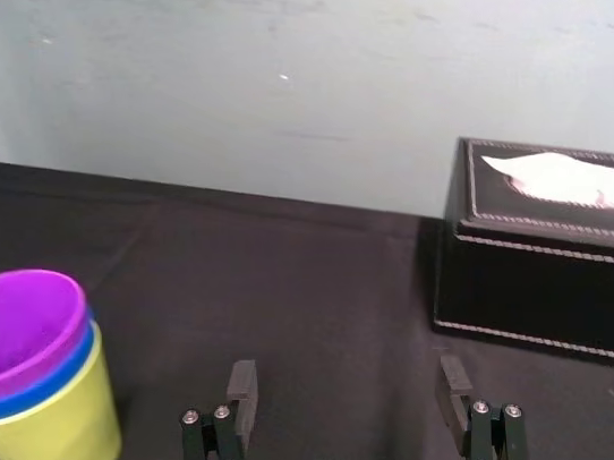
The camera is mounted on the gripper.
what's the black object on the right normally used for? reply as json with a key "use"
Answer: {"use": "holding and dispensing tissues"}
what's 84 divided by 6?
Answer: 14
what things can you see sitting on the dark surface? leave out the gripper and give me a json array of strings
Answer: ["purple cup", "blue cup", "yellow cup", "black tissue box"]
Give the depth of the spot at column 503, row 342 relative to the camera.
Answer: It's roughly 30.1 cm from the lens.
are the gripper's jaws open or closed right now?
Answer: open, with nothing between them
